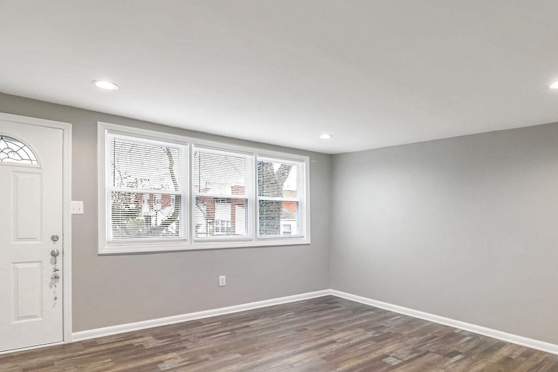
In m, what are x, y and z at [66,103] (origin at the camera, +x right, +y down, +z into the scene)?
(-2.07, -0.80, 3.60)

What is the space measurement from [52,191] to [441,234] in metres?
4.43

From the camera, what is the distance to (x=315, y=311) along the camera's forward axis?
4760 mm

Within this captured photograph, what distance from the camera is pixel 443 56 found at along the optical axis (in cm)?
224

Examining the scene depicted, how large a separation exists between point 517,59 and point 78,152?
3907 mm

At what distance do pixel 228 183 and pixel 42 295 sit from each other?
2.39 m

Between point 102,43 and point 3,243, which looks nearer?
point 102,43

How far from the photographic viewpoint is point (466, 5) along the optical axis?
170 cm

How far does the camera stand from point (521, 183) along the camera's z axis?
3.80 m

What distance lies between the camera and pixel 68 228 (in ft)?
11.9

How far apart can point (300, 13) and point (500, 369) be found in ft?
10.9

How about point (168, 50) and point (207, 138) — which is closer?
point (168, 50)

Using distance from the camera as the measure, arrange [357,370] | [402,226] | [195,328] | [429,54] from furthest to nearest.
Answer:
1. [402,226]
2. [195,328]
3. [357,370]
4. [429,54]

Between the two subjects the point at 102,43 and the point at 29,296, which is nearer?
the point at 102,43

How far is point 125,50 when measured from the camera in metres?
2.34

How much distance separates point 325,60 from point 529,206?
295 centimetres

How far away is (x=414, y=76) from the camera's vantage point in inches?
102

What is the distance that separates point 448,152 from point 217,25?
11.7 ft

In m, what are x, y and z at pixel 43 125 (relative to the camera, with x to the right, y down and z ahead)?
(-2.25, -0.57, 3.54)

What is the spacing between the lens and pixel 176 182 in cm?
442

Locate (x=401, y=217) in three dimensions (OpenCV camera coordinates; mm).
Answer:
(1742, 457, 4940)

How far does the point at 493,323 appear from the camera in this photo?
12.8 feet

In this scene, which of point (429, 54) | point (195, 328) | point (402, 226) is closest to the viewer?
point (429, 54)
